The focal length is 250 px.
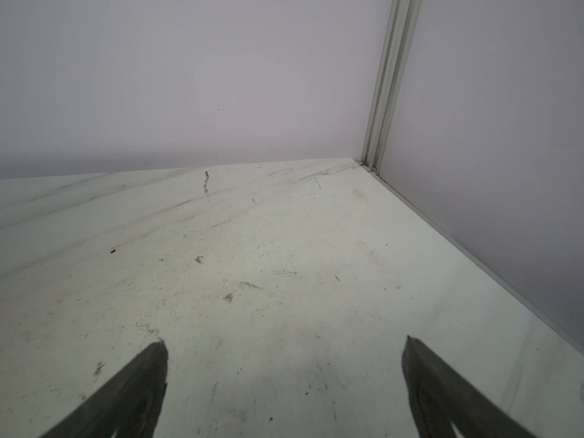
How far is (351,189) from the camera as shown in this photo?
383 mm

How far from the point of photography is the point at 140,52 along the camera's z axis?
0.34m

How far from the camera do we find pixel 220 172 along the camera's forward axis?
404mm

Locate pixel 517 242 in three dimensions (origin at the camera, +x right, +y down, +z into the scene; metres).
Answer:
(0.263, 0.026, 0.300)

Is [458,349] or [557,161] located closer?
[458,349]

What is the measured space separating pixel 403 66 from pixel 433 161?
0.546 feet

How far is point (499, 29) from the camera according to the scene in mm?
287

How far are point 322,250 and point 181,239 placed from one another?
0.512 ft

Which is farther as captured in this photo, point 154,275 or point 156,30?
point 156,30

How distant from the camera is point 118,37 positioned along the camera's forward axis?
319 mm

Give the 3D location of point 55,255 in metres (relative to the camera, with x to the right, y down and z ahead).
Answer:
(-0.236, 0.034, 0.235)

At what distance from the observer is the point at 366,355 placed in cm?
18.4

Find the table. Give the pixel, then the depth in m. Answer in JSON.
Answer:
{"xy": [238, 265], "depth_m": 0.243}

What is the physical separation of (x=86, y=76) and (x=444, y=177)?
0.54 metres

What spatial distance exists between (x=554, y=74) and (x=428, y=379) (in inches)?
12.93

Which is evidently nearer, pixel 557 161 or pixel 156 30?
pixel 557 161

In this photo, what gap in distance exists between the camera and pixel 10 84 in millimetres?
312

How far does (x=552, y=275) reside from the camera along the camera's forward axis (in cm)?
27.3
